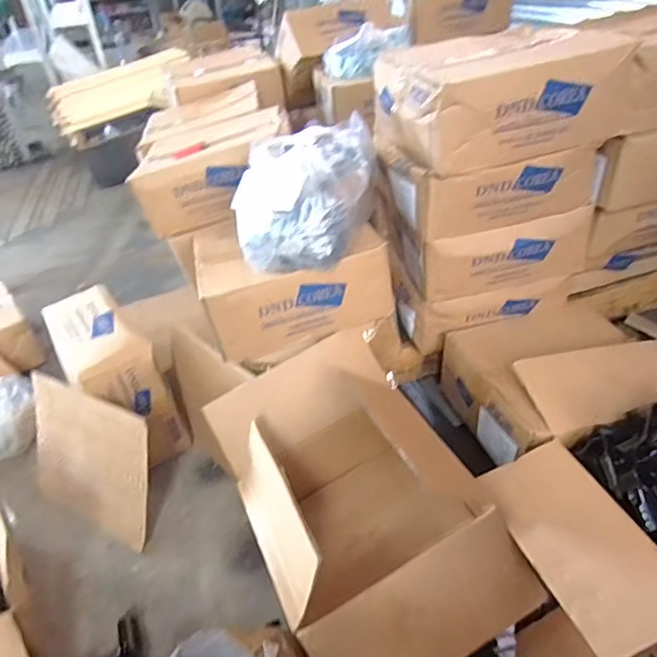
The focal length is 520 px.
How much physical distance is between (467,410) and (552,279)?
0.30 meters

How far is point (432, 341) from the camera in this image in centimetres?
101.3

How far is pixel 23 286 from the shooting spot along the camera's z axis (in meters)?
1.78

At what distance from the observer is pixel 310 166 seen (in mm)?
801

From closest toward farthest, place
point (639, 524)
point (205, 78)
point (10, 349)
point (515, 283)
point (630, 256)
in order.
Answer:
point (639, 524), point (515, 283), point (630, 256), point (10, 349), point (205, 78)

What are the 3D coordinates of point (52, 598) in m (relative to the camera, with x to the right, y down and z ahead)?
(-0.456, 0.447, 0.854)

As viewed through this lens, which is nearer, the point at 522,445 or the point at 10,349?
the point at 522,445

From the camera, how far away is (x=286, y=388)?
34.66 inches

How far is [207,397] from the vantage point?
3.585 ft

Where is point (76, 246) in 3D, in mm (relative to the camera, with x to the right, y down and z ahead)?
(-960, -311, 1964)

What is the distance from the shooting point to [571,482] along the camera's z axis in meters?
0.70

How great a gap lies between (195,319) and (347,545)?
1.725 feet

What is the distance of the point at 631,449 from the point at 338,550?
1.508 feet

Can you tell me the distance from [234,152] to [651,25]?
0.81m

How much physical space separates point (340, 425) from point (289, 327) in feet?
0.63

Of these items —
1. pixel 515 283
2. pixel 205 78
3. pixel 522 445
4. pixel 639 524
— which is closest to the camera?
pixel 639 524

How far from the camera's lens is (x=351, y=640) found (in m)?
0.65

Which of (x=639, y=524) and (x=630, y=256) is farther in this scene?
(x=630, y=256)

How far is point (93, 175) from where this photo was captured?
2.56 m

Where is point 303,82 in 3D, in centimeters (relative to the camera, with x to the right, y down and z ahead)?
(-7.7, -74.9, 157.0)

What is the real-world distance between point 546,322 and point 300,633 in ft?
2.28

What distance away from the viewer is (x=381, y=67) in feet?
2.92

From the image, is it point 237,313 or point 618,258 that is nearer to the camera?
point 237,313
